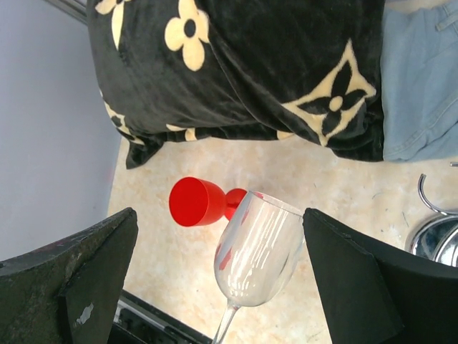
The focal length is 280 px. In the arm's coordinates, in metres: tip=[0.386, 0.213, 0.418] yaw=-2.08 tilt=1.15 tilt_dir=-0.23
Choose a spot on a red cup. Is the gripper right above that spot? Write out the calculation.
Red cup: at (196, 202)
Where the gripper would land: (279, 218)
Gap right in the picture ≈ -0.194 m
Gap up in the picture ≈ 0.035 m
Picture right, in the arm's axes = (cos(yaw), sin(yaw)) = (cos(-2.08), sin(-2.08)) = (-0.487, -0.873)
Picture up, in the arm's axes = (-sin(yaw), cos(yaw)) = (0.873, -0.487)
Move = gap right × picture right + gap up × picture up = -0.194 × (-0.487, -0.873) + 0.035 × (0.873, -0.487) = (0.125, 0.152) m
New position = tip + move = (0.386, 0.213) + (0.125, 0.152) = (0.511, 0.365) m
Length of the move = √(0.125² + 0.152²) = 0.197 m
Lined up (within 0.02 m)? 0.197 ≥ 0.02, so no
